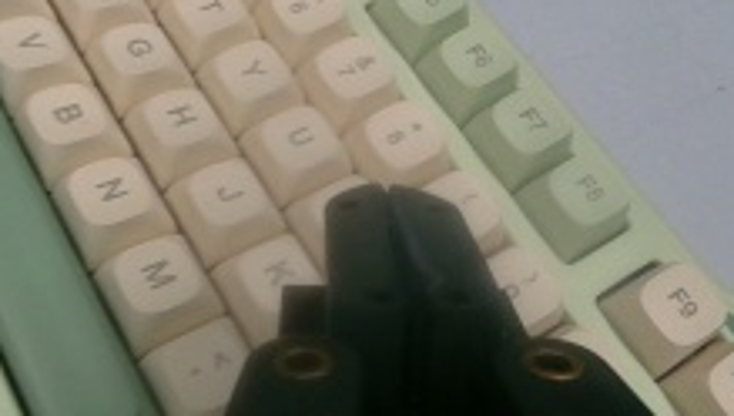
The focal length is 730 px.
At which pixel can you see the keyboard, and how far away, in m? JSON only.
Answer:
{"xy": [122, 92], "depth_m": 0.144}

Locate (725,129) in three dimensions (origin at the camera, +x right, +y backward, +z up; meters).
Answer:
(0.112, -0.234, 0.024)

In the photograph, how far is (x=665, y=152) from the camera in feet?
0.725

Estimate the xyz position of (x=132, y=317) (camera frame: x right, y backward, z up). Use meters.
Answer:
(-0.040, -0.120, -0.018)

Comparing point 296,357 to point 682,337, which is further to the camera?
point 682,337

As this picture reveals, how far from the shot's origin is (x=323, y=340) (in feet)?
0.252

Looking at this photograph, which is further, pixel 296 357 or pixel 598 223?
pixel 598 223

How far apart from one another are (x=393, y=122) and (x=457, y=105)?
0.018 meters

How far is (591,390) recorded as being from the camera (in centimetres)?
7.0

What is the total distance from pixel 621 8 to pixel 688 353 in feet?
0.488

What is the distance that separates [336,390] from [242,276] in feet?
0.204

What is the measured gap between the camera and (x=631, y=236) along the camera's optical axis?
0.157 m

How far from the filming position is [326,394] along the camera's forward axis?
0.225ft

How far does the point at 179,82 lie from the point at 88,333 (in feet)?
0.183

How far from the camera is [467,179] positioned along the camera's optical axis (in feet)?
0.479

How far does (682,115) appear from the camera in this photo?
0.761ft

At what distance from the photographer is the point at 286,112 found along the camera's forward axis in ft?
0.485
